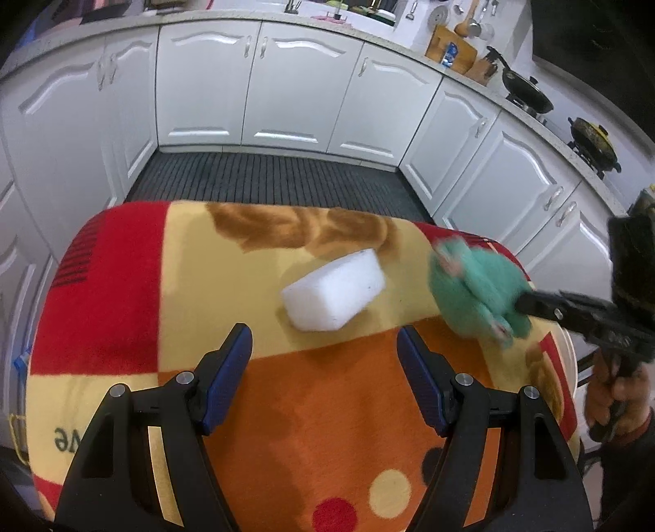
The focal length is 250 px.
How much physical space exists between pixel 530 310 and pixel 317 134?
1.27 m

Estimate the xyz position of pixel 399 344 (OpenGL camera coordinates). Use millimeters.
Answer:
(35, -36, -112)

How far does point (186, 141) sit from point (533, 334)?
1434 mm

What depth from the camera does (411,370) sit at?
9.5 cm

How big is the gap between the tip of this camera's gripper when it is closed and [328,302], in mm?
17

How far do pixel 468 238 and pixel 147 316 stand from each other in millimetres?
358

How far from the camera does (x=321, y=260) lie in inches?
8.01

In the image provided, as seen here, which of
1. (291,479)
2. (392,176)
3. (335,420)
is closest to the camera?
(291,479)

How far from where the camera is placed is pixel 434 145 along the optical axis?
109.6 centimetres

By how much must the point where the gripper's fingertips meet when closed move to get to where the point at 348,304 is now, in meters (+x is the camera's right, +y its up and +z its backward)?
(0.014, 0.014, -0.015)

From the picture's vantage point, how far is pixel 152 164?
96.4 centimetres

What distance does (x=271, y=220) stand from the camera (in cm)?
21.5

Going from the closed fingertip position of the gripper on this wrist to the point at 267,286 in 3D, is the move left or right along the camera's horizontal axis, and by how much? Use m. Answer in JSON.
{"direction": "left", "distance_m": 0.041}

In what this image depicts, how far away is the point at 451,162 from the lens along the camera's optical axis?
1.00 meters

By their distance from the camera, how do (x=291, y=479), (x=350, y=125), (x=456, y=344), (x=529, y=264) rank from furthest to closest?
1. (x=350, y=125)
2. (x=529, y=264)
3. (x=456, y=344)
4. (x=291, y=479)

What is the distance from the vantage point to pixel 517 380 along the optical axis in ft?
0.59

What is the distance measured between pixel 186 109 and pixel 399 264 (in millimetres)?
1227

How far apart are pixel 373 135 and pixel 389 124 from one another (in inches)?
4.20

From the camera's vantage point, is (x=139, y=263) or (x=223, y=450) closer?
(x=223, y=450)

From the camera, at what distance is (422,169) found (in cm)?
120.8

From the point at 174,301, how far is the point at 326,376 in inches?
4.46

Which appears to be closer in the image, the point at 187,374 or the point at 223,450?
the point at 187,374

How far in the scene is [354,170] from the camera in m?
1.34

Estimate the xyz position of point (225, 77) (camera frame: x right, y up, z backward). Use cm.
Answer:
(-43.4, 83.9, -81.1)

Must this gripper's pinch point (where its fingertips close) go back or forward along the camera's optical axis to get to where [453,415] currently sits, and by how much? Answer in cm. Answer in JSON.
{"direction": "back", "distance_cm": 6.9}

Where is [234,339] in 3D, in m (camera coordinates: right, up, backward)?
(-0.038, -0.030, -0.099)

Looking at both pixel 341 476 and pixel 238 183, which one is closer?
pixel 341 476
